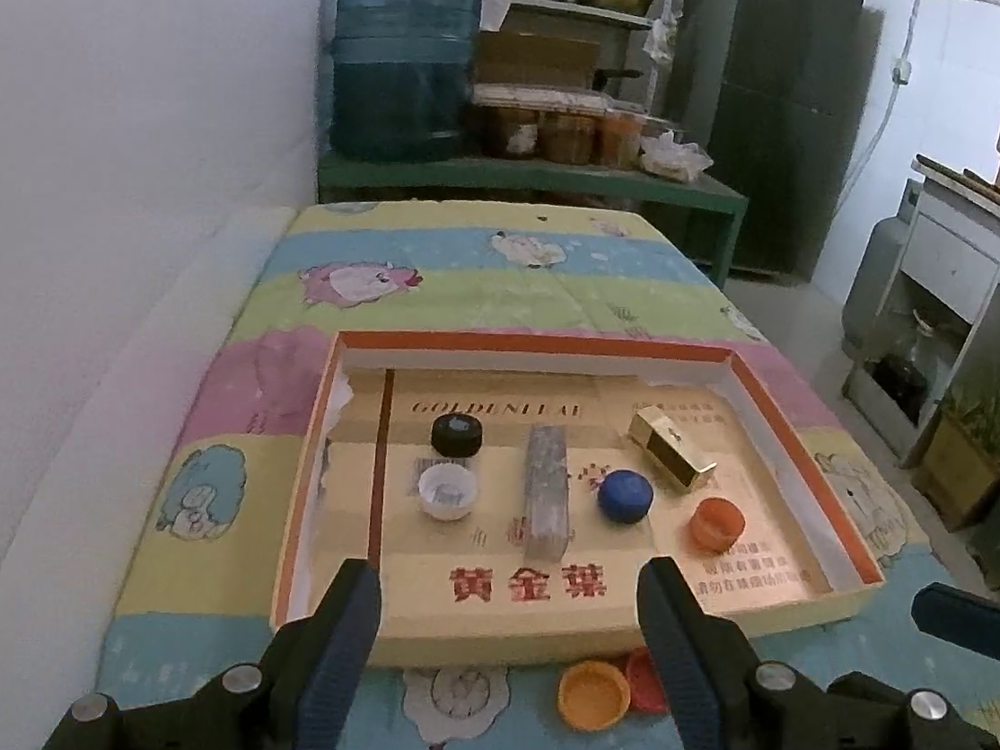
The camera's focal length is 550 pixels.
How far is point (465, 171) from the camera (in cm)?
87.0
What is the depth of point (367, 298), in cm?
47.4
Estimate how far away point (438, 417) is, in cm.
35.1
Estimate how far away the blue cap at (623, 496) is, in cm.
30.6
